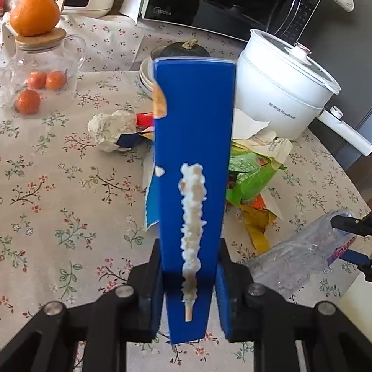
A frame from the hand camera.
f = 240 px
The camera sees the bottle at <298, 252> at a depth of 242 mm.
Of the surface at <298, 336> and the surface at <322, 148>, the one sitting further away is the surface at <322, 148>.
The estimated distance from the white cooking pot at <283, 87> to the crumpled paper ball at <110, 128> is 318 mm.
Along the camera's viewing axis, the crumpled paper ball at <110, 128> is 285 mm out.
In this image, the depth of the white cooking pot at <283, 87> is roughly 389 mm.
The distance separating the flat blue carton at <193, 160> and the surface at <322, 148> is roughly 625 mm.
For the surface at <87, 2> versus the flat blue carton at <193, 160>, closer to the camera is the flat blue carton at <193, 160>.
